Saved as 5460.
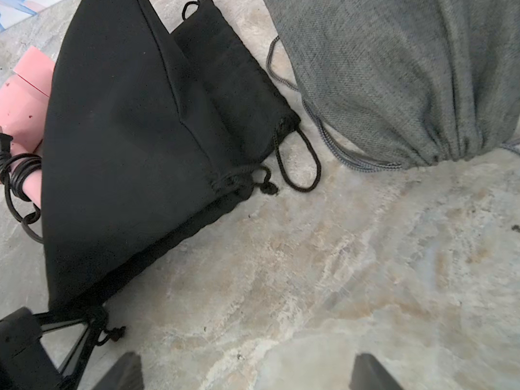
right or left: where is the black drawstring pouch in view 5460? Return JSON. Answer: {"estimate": "left"}
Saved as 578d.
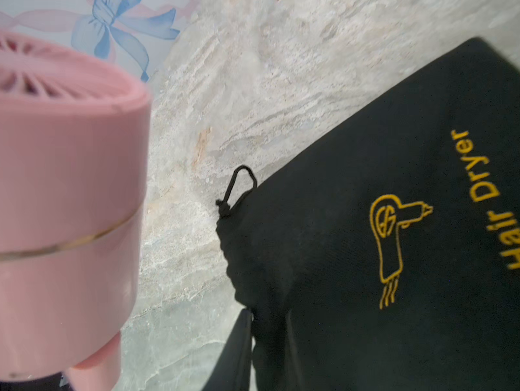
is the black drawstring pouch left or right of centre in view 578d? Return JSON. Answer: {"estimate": "right"}
